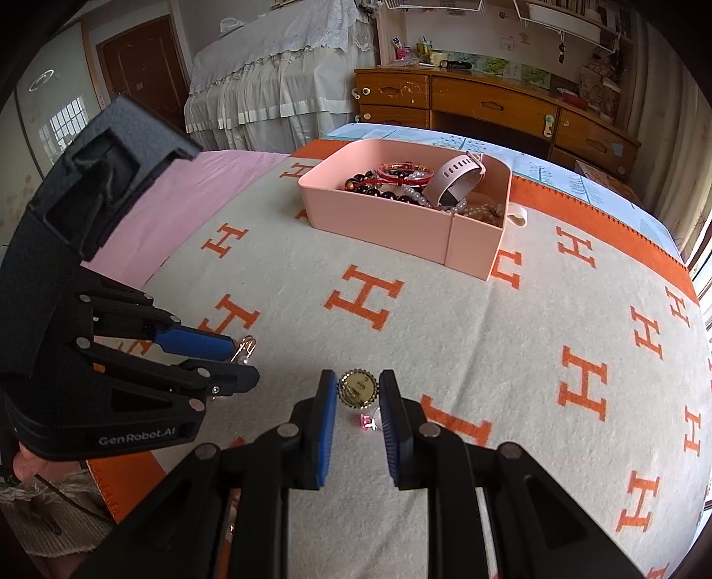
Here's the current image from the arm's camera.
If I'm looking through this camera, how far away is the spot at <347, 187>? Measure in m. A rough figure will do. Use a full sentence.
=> From where the picture was taken, the spot at <347, 187> is about 0.24 meters away.
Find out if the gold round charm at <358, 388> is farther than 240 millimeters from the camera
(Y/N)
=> N.
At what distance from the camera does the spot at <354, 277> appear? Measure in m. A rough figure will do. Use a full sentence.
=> The spot at <354, 277> sits 0.20 meters from the camera.
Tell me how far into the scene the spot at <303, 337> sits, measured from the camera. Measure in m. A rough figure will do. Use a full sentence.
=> The distance from the camera to the spot at <303, 337> is 0.18 meters.
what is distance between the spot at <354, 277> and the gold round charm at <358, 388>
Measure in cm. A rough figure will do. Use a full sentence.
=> A string stretched from the spot at <354, 277> to the gold round charm at <358, 388> would measure 10 centimeters.
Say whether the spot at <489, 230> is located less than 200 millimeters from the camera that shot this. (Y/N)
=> Y.
